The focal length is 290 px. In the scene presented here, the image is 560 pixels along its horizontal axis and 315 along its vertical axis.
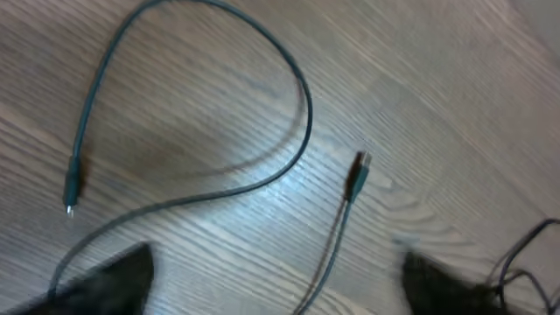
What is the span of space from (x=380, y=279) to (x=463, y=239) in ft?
0.38

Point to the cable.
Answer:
(301, 150)

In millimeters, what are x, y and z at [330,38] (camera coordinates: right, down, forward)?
(45, -111, 260)

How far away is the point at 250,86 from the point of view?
9.47 inches

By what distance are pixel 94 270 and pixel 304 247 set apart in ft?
0.56

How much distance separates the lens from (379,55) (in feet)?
0.91

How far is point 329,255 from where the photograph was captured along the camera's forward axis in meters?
0.27

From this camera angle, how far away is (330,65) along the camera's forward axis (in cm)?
26.2

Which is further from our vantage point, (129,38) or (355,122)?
(355,122)

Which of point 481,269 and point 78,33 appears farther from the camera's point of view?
point 481,269

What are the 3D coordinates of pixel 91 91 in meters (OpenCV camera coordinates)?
(-0.137, -0.049, 0.204)

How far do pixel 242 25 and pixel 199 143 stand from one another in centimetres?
10.4

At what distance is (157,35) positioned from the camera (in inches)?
8.51

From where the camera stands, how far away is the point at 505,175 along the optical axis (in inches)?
13.37

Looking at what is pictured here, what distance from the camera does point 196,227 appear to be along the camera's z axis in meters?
0.23

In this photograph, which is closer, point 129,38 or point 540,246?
point 129,38

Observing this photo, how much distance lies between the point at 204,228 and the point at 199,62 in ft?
0.44

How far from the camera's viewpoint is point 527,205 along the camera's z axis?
0.35 m
